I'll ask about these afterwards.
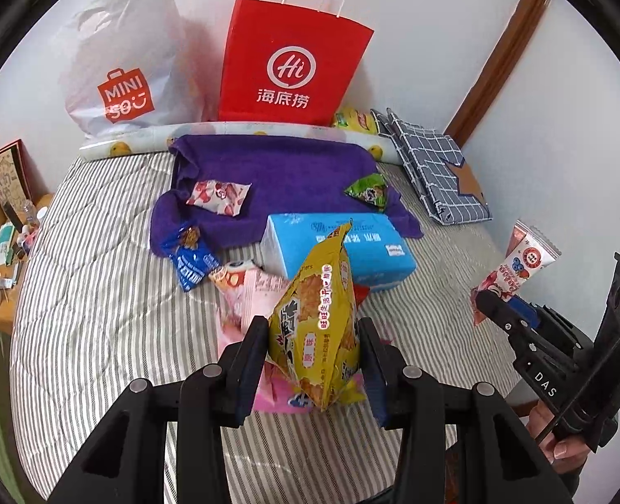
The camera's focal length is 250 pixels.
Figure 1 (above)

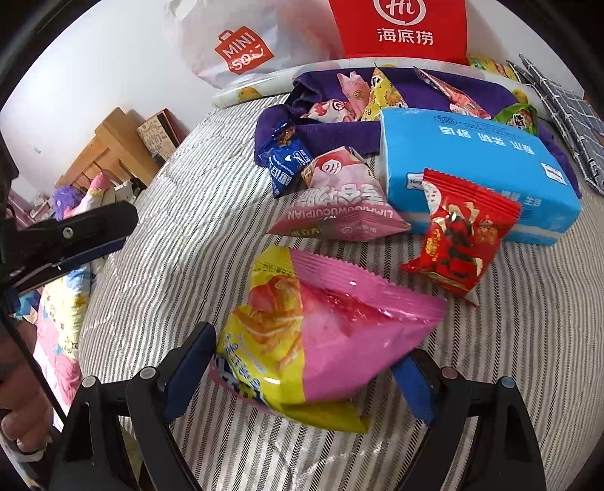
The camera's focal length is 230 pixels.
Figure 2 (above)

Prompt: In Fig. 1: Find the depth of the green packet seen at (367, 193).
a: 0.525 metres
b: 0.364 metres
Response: b

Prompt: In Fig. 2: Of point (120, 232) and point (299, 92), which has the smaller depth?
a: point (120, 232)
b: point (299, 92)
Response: a

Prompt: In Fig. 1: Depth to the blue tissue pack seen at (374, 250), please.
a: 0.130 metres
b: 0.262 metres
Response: b

